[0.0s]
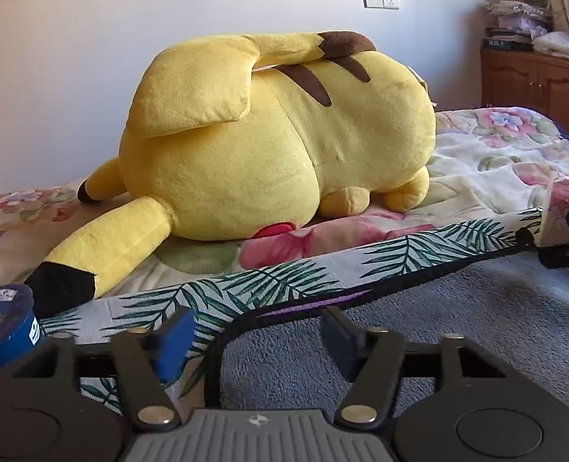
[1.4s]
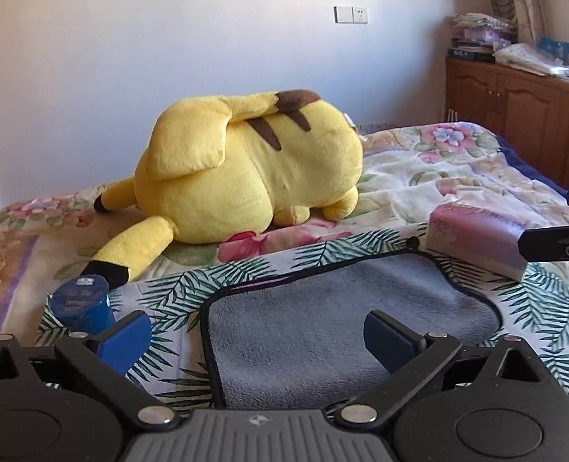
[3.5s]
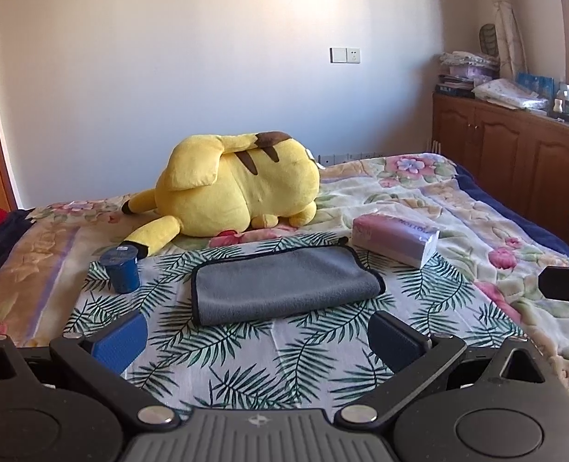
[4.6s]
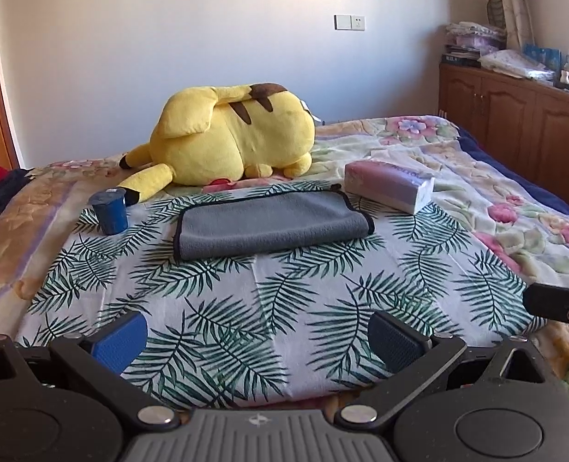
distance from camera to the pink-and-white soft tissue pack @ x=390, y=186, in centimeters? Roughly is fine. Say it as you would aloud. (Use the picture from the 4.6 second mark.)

Fifty-seven centimetres.

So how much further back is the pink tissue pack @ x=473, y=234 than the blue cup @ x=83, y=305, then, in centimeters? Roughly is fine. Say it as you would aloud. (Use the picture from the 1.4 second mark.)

Eleven centimetres.

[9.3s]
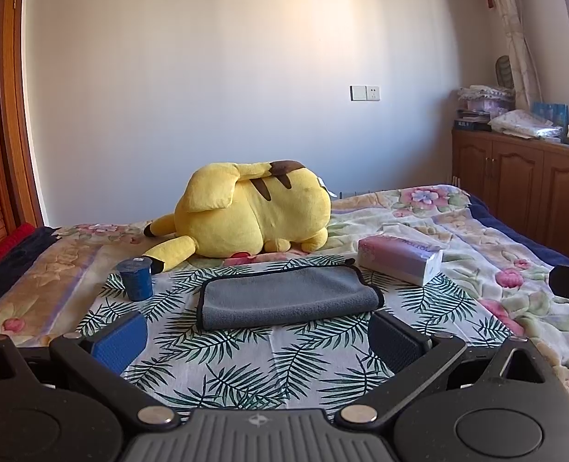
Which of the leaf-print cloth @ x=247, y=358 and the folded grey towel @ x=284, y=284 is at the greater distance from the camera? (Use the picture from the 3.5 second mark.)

The folded grey towel.

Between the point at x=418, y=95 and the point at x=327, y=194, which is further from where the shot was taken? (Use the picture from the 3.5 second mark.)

The point at x=418, y=95.

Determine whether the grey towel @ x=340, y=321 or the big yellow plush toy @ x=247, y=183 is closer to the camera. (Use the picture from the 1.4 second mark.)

The grey towel.

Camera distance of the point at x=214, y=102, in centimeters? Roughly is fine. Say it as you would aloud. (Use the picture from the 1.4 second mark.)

Forty-eight centimetres.

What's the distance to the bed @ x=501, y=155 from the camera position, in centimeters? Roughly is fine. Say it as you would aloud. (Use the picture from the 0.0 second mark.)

Fifty-three centimetres.

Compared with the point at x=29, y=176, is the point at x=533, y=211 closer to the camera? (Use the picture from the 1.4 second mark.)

Yes.

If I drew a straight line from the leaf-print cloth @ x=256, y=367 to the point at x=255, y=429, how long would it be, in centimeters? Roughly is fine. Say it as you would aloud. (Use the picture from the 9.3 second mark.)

Thirty-eight centimetres.

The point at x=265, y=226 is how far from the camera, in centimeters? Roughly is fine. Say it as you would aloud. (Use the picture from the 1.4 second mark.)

Fifty-four centimetres.

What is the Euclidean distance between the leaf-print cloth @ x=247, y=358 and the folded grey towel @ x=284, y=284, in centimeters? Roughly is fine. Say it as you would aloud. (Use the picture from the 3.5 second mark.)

Fifteen centimetres.

